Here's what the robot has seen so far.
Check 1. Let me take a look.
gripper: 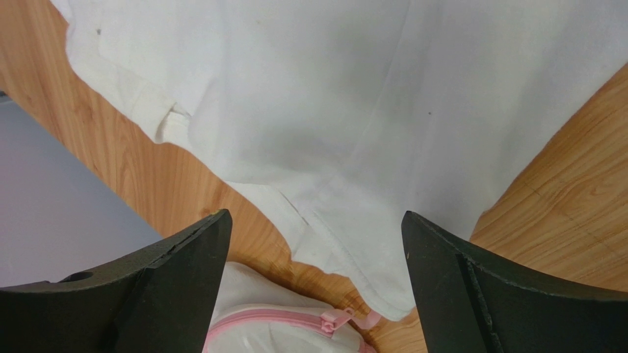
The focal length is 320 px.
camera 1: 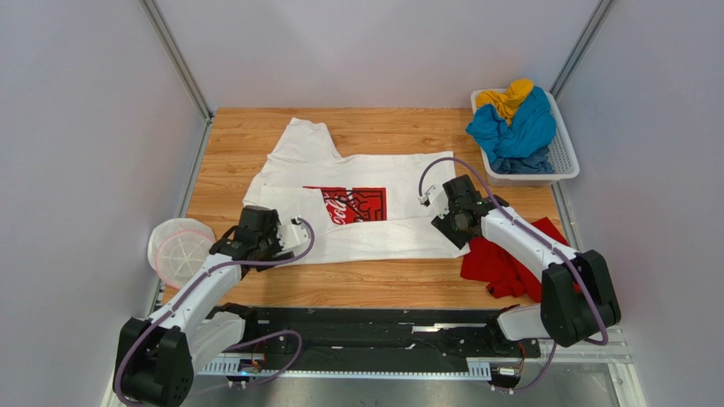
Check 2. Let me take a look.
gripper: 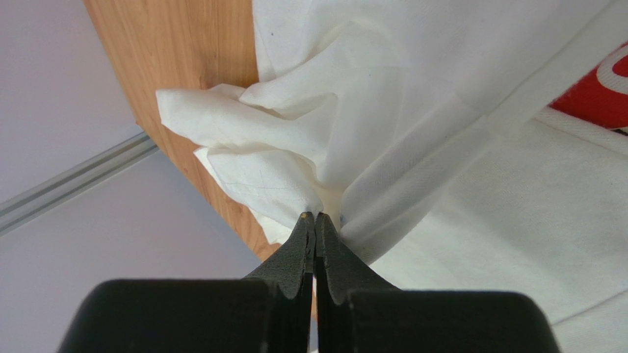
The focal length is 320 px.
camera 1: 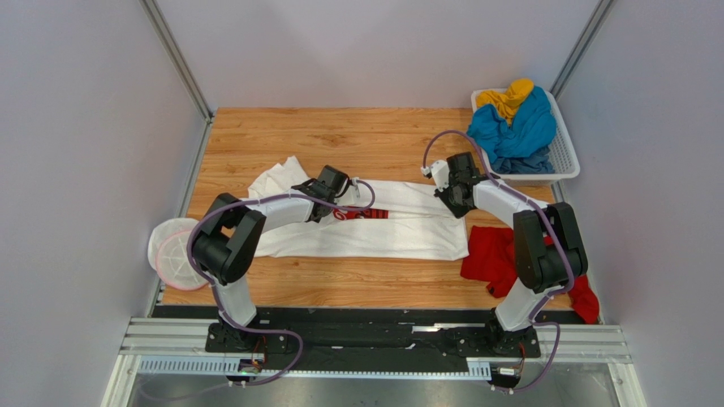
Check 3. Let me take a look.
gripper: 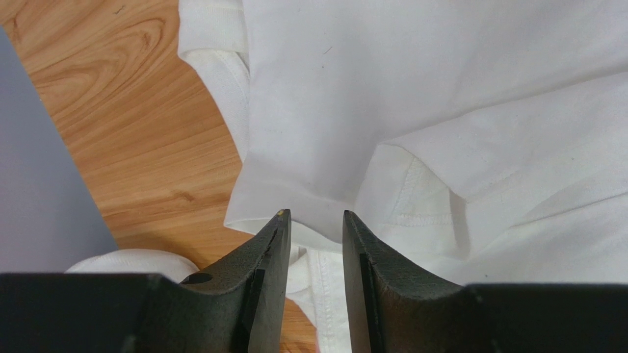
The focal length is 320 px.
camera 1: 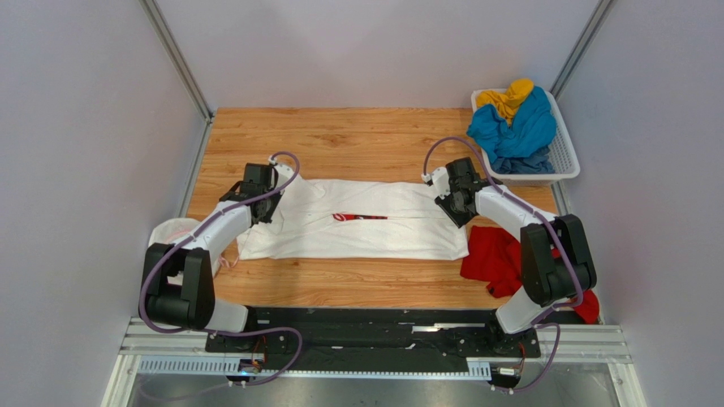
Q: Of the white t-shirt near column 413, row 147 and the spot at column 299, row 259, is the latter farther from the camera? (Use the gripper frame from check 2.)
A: nope
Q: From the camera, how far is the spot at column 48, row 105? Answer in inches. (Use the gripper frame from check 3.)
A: It's about 10.7 inches away.
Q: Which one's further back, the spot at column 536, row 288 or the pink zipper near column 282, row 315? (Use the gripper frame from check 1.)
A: The pink zipper near column 282, row 315, by depth.
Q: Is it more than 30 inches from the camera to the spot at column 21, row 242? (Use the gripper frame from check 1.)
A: nope
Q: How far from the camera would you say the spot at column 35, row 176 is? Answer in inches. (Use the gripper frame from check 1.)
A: Around 16.9 inches.
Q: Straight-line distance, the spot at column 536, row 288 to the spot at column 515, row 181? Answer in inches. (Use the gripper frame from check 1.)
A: ~3.4 inches
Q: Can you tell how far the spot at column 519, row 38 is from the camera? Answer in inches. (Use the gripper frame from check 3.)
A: Its depth is about 5.5 inches.
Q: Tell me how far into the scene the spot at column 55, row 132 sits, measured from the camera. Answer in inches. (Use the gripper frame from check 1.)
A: Looks like 15.6 inches.
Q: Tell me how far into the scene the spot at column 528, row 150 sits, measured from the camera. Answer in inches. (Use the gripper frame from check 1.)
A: That's 4.9 inches.
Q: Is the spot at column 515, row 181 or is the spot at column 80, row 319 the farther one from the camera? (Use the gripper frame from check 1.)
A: The spot at column 515, row 181 sits farther back.
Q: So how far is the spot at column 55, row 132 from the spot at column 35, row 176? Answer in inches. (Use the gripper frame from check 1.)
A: Best guess: 3.4 inches.
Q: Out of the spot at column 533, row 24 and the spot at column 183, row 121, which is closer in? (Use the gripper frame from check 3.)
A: The spot at column 533, row 24, it seems.
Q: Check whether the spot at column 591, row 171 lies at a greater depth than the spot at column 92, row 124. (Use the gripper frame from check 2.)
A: nope
